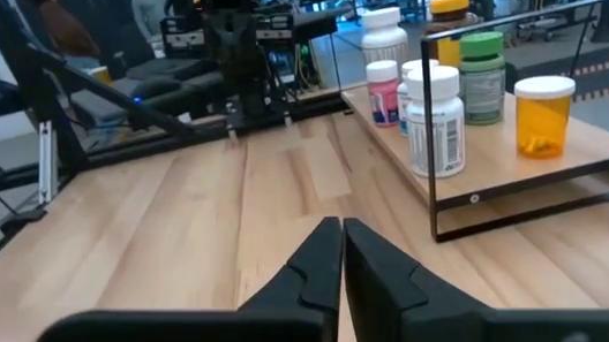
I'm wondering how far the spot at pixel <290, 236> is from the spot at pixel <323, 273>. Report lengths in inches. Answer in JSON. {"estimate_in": 12.8}
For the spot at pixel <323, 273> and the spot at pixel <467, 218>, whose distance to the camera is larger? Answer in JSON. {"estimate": "spot at pixel <467, 218>"}
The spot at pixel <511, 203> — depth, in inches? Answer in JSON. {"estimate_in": 14.1}
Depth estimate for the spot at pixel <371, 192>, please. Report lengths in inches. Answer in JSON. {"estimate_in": 17.1}
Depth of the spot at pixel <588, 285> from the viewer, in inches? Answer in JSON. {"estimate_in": 10.3}
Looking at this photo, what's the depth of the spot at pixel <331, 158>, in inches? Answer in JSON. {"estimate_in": 21.3}
